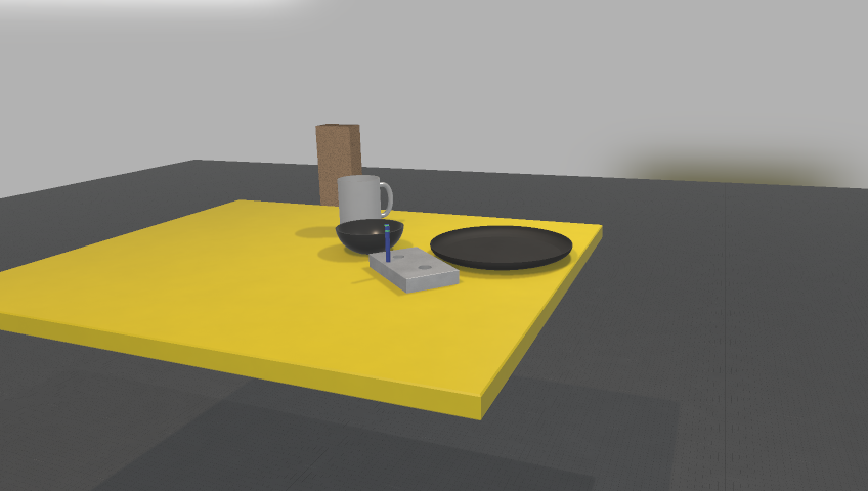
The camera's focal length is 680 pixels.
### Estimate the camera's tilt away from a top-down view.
around 75 deg

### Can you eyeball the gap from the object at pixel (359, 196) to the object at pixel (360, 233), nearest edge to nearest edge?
around 4.2 cm

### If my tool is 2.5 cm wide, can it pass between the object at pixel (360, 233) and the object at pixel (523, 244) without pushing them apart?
yes

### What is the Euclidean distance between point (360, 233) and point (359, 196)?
around 8.1 cm

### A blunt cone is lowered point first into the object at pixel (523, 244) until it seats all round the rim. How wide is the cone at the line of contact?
around 24.1 cm

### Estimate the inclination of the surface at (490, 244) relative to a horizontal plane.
around 0 deg

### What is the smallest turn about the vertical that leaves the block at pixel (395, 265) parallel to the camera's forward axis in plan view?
around 26 deg

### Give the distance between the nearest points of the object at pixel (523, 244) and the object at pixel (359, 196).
around 16.0 cm

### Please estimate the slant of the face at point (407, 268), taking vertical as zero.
around 90 deg

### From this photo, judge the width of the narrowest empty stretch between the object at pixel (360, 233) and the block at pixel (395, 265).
around 3.6 cm

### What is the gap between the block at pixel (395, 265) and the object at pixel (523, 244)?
around 1.3 cm

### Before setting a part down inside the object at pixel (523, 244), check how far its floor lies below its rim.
around 1.8 cm

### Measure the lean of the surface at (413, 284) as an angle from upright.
around 0 deg

